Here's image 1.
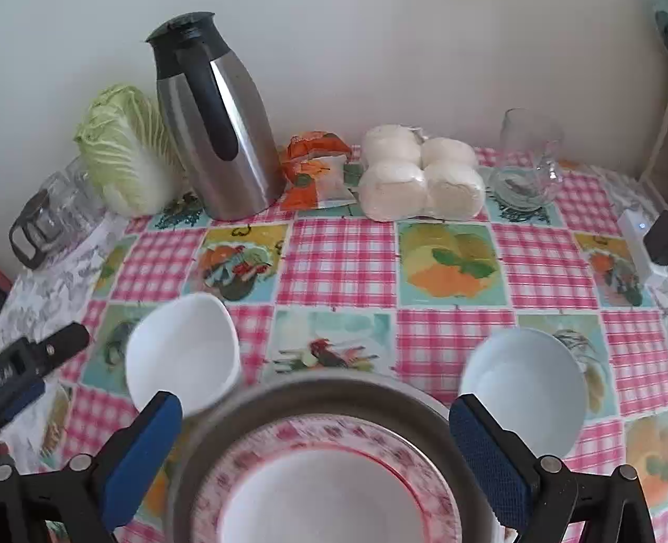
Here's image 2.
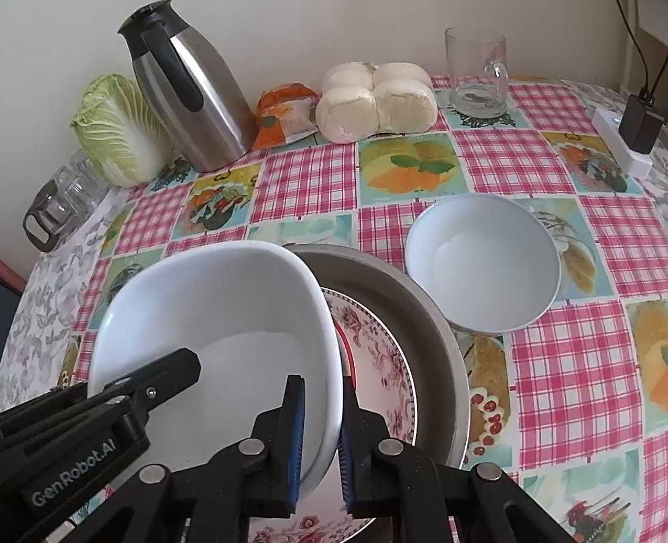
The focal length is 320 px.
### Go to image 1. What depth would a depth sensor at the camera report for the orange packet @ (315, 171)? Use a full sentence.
The orange packet @ (315, 171) has a depth from the camera of 38.5 centimetres.

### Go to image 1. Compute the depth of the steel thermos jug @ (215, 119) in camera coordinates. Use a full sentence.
In camera coordinates, the steel thermos jug @ (215, 119) has a depth of 26.2 centimetres.

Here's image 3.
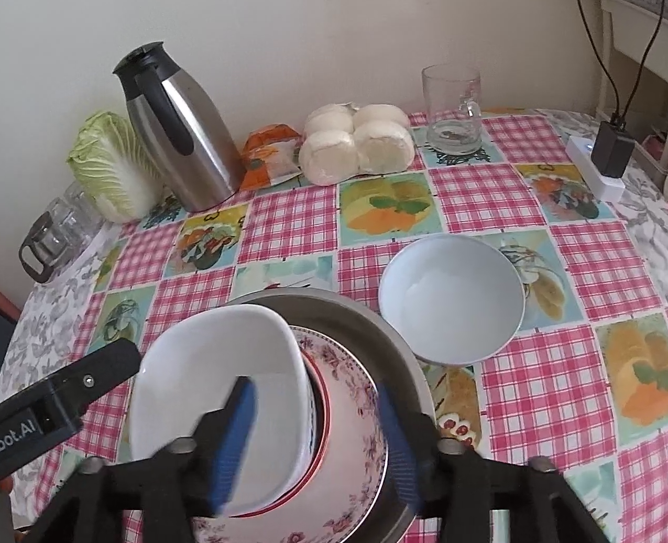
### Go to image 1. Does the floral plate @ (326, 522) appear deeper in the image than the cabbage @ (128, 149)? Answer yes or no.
No

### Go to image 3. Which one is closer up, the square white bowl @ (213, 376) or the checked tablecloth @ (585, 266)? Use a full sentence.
Between the square white bowl @ (213, 376) and the checked tablecloth @ (585, 266), the one that comes first in depth is the square white bowl.

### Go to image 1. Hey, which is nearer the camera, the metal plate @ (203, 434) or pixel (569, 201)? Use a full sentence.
Between pixel (569, 201) and the metal plate @ (203, 434), the nearer to the camera turns out to be the metal plate @ (203, 434).

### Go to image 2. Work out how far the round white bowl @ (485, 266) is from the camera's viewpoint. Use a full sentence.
The distance between the lens and the round white bowl @ (485, 266) is 22.8 centimetres.

